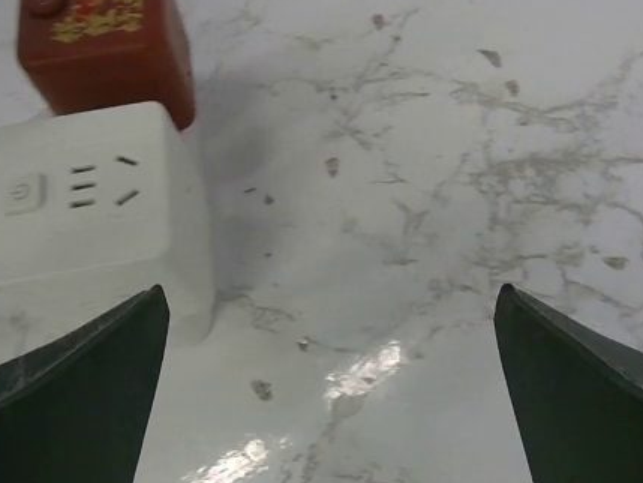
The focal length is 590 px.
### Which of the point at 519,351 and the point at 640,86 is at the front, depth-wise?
the point at 519,351

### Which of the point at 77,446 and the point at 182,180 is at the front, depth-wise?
the point at 77,446

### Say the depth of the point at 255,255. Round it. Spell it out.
twenty-seven centimetres

